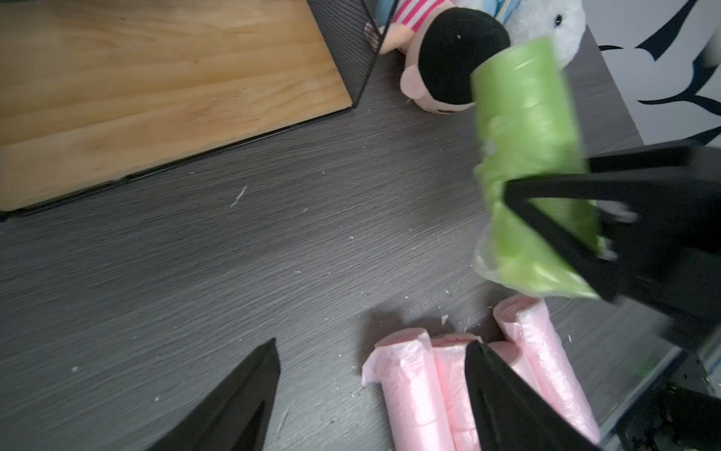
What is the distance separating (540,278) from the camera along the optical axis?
172mm

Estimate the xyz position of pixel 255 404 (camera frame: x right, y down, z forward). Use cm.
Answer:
(-3.5, 5.6, 8.0)

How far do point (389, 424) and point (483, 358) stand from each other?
204 millimetres

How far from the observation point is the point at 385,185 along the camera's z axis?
0.934ft

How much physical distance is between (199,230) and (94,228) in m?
0.07

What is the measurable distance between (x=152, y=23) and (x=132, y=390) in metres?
0.28

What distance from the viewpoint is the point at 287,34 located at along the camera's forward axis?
26.5 cm

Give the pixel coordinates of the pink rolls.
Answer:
(414, 389)

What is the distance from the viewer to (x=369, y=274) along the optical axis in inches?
10.19

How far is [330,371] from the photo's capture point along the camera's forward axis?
22.9 centimetres

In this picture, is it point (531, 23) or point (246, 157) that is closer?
point (246, 157)

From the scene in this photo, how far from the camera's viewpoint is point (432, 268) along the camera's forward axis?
0.28m

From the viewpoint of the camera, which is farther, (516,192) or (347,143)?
(347,143)

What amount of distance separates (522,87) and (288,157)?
0.671 ft

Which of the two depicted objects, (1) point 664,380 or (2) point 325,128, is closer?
(2) point 325,128

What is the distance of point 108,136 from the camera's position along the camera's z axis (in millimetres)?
201

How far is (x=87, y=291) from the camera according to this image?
0.624 feet

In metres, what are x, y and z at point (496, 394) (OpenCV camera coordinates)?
(0.040, 0.052, 0.078)
